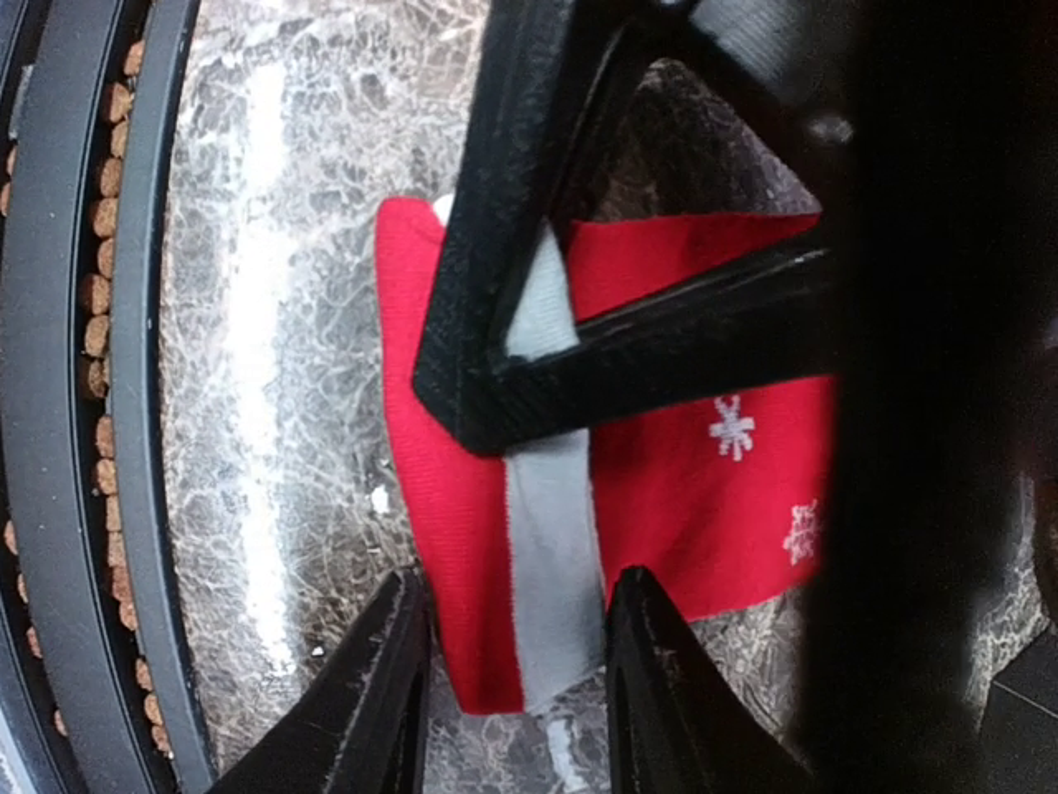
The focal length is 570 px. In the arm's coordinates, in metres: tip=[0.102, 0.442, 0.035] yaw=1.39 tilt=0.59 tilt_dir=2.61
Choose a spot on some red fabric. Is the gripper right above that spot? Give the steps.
Red fabric: at (685, 511)
Where the gripper would land: (518, 596)
Offset right in the image ≈ 0.034 m
Offset up in the image ≈ 0.007 m
Image right, in the arm's axes = (cos(yaw), sin(yaw)) = (cos(1.39), sin(1.39)) = (0.180, 0.984)
Image up, in the arm's axes = (-sin(yaw), cos(yaw)) = (-0.984, 0.180)
Move = offset right * image right + offset up * image up = 0.034 * (0.180, 0.984) + 0.007 * (-0.984, 0.180) = (-0.001, 0.035) m
Goal = tip + move = (0.102, 0.442) + (-0.001, 0.035) = (0.101, 0.477) m
Length of the move = sqrt((-0.001)^2 + 0.035^2) = 0.035 m
Lined up (within 0.02 m)? 0.035 >= 0.02, so no
